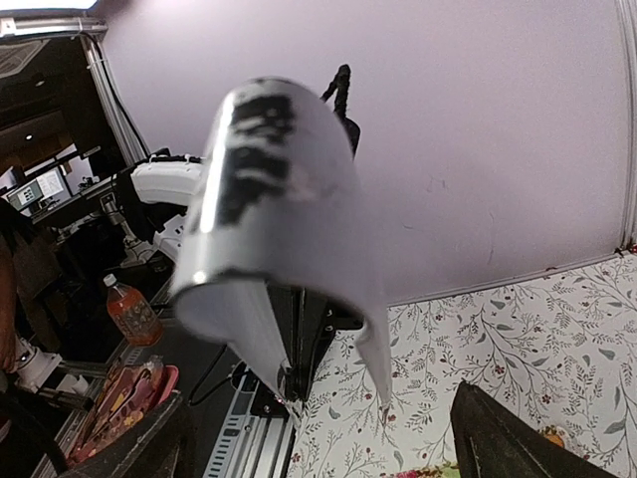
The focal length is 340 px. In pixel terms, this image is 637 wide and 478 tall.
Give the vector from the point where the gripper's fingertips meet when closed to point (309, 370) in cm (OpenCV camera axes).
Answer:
(-0.8, 3.2, 10.9)

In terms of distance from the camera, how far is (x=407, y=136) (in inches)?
22.12

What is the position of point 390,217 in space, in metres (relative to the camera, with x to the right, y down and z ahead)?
(0.137, -0.037, 0.643)

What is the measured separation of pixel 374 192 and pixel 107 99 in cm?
58.8

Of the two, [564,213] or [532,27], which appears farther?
[564,213]

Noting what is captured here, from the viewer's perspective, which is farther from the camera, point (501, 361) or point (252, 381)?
point (252, 381)

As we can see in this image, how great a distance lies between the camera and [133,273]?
4.017 feet

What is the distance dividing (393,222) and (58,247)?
128.60 inches

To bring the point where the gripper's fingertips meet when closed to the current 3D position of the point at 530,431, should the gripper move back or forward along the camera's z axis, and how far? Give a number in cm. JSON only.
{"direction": "back", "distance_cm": 3.3}

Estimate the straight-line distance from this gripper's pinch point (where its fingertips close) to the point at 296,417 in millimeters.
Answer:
453

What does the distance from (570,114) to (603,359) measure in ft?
1.400

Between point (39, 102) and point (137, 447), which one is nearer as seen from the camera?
point (137, 447)

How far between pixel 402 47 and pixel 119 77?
0.563 metres

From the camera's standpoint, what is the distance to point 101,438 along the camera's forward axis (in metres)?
0.467

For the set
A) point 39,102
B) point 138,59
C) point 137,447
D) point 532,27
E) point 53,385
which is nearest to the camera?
point 137,447

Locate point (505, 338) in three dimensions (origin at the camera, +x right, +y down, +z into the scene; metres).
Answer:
(0.305, 0.166, 0.484)

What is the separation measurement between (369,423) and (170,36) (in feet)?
2.443

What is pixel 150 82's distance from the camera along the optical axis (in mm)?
574

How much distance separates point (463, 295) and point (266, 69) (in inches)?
21.76

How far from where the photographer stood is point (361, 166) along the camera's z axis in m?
0.603

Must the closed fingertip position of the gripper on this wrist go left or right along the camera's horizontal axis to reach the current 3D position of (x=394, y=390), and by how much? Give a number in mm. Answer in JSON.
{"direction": "right", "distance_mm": 114}

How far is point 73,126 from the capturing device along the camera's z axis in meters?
0.671

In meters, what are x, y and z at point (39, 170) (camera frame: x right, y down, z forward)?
(-2.953, -0.697, 2.682)

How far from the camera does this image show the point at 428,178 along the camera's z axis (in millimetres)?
593

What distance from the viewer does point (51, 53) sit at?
1.593ft

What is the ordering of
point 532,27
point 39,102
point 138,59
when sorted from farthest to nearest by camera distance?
point 39,102, point 138,59, point 532,27

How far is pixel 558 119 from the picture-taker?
486 millimetres
